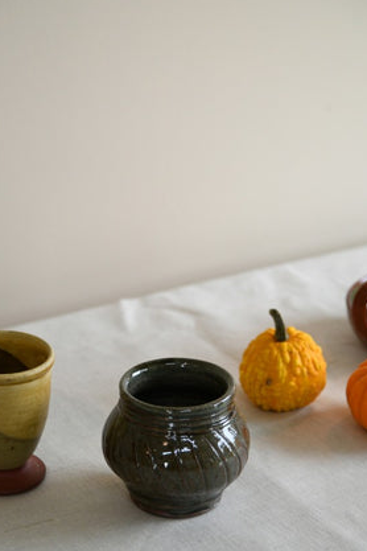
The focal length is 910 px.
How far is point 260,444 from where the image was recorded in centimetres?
83

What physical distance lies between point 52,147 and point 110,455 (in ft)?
1.84

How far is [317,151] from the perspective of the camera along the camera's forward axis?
4.55ft

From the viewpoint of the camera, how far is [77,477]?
0.78 metres

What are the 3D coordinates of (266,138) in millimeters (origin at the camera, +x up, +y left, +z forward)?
(198, -119, 1329)

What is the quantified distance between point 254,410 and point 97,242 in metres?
0.44

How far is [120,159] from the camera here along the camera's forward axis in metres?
1.22

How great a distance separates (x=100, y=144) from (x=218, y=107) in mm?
181

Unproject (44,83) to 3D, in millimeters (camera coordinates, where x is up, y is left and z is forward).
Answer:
(235, 171, 1130)

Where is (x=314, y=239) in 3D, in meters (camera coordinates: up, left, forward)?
(0.06, -0.21, 1.44)

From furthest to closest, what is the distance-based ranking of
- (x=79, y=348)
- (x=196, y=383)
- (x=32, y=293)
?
1. (x=32, y=293)
2. (x=79, y=348)
3. (x=196, y=383)

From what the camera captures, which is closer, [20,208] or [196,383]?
[196,383]

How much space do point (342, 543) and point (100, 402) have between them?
306mm

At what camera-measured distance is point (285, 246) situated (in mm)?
1418

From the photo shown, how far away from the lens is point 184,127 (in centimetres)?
125

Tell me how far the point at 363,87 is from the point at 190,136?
305 millimetres

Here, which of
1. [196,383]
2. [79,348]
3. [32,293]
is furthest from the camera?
[32,293]

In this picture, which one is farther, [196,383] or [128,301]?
[128,301]

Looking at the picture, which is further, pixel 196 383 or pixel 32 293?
pixel 32 293

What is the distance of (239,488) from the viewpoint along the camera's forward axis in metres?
0.76

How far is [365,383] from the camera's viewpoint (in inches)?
32.9

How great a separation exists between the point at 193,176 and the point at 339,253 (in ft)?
0.77

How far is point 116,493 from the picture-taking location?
2.47 feet
